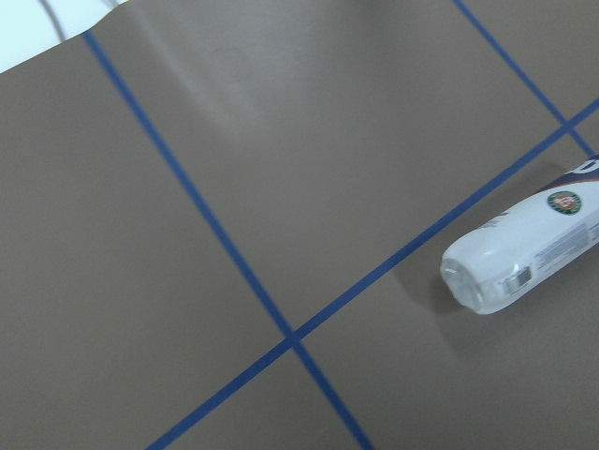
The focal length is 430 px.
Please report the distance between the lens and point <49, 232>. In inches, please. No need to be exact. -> ~17in
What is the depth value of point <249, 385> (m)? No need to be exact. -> ~0.41m
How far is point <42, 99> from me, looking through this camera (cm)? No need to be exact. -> ~46cm
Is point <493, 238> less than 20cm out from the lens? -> no
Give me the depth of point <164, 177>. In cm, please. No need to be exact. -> ~45cm
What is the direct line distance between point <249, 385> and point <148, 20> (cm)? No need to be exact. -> ~41cm
